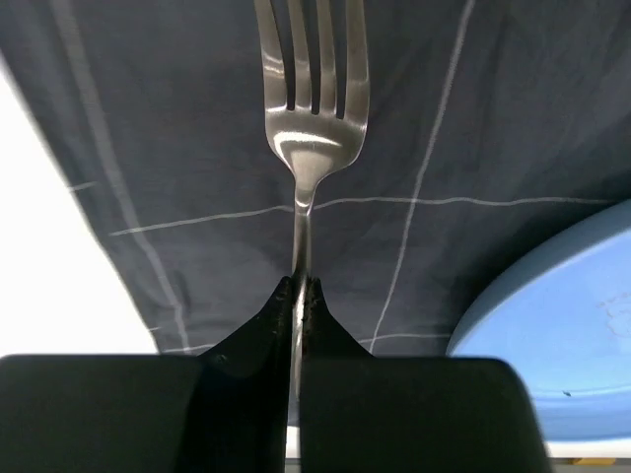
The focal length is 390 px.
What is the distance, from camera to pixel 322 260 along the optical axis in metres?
0.154

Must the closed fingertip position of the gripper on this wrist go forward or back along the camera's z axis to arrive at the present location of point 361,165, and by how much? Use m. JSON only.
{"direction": "back", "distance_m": 0.025}

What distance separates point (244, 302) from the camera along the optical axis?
172 mm

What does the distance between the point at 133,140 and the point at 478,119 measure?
0.336 feet

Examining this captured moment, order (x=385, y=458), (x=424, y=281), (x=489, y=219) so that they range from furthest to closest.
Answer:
(x=424, y=281) → (x=489, y=219) → (x=385, y=458)

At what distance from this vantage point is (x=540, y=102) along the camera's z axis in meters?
0.110

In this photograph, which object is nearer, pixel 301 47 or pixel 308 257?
pixel 301 47

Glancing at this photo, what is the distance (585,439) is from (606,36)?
0.241 m

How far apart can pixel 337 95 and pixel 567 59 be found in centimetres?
6.1

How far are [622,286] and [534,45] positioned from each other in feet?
0.411

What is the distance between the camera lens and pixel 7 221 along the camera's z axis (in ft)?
0.478

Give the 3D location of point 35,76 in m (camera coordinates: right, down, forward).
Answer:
(-0.076, -0.044, 0.104)

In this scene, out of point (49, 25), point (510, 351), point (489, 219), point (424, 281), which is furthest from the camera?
point (510, 351)

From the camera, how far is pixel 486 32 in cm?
9.7

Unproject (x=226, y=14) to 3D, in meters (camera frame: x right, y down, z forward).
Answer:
(-0.022, -0.055, 0.093)

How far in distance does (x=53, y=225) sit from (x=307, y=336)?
11.6 cm

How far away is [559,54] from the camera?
10.0 centimetres

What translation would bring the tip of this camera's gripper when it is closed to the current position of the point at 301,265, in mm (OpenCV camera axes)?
(1, -7, 1)

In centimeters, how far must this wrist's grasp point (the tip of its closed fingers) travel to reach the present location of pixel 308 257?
1.0

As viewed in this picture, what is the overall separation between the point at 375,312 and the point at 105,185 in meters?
0.122

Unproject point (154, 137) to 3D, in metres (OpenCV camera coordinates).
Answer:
(-0.048, -0.031, 0.114)

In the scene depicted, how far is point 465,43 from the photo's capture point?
0.098 m

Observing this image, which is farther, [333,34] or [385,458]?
[333,34]

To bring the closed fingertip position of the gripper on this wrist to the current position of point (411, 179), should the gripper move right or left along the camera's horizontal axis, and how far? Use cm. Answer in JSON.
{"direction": "right", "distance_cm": 3.8}

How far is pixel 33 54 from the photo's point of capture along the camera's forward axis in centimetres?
10.0

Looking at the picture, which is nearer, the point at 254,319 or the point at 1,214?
the point at 254,319

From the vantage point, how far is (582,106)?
11.1 cm
